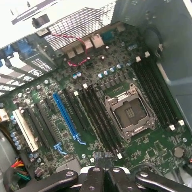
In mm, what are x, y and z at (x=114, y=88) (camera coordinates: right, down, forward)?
(36, -15, 321)

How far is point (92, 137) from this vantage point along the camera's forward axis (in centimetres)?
31.7

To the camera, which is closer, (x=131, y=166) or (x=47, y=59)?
(x=47, y=59)

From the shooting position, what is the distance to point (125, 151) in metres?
0.316

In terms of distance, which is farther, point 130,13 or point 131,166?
point 131,166

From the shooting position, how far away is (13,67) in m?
0.217

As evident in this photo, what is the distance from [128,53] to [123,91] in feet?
0.256

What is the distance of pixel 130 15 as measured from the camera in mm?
248

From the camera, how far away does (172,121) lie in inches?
12.34

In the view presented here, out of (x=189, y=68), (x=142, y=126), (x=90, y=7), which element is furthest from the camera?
(x=142, y=126)

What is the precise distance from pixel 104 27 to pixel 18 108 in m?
0.227

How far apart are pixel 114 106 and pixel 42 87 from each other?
149mm

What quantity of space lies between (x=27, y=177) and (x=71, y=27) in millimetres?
269

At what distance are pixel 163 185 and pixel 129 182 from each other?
0.020m

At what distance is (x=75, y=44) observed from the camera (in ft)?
0.978

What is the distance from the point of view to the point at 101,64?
322mm

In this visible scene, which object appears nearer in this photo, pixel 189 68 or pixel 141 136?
pixel 189 68

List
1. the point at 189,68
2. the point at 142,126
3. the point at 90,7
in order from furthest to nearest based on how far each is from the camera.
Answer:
the point at 142,126
the point at 189,68
the point at 90,7

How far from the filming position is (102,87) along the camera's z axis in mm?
314

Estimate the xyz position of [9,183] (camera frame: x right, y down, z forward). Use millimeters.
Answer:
(-135, 137, 242)

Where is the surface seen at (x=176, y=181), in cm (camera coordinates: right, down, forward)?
(17.1, 18.1, 33.2)

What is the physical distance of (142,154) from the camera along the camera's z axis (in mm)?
318

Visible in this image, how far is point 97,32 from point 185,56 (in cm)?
15.4
